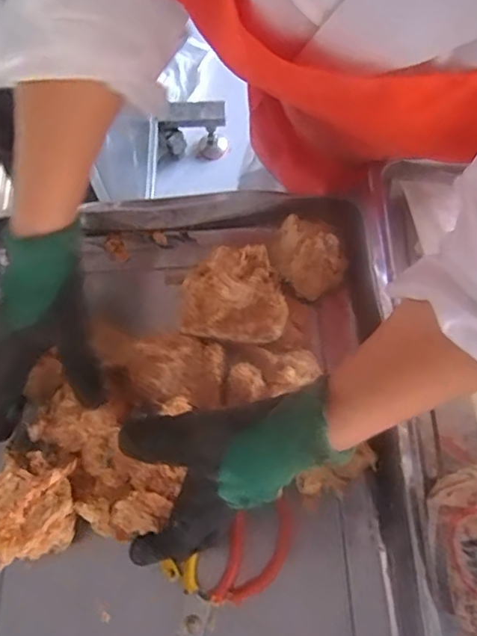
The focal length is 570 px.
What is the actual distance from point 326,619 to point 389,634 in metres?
0.049

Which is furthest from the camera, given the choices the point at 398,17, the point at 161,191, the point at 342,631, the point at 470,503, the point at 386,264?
the point at 161,191

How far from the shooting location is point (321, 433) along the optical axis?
0.344m

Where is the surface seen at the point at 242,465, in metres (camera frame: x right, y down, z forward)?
(0.003, 0.094, 0.366)

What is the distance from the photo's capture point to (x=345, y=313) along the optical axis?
0.531m

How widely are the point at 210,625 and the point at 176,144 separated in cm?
128.8

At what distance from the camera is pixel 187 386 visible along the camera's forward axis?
1.617 ft

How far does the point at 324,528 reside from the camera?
1.563 feet

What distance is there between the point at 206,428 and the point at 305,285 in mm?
198

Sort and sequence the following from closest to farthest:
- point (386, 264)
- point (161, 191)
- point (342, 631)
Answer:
point (342, 631)
point (386, 264)
point (161, 191)

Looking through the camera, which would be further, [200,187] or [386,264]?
[200,187]

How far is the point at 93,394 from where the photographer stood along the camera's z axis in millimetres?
435

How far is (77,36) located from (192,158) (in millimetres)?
1207

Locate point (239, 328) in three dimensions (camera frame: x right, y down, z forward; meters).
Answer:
(0.001, 0.009, 0.497)

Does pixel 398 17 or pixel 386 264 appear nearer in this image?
pixel 398 17

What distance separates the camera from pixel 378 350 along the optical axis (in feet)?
1.182

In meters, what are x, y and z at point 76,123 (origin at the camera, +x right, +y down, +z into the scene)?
(-0.117, -0.140, 0.405)

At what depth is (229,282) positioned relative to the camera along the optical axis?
49.9 centimetres

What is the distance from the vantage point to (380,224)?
1.701 feet

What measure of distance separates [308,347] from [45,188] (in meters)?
0.263

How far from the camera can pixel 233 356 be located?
1.627 feet

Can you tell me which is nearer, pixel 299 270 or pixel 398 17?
pixel 398 17

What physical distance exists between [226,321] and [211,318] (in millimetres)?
14
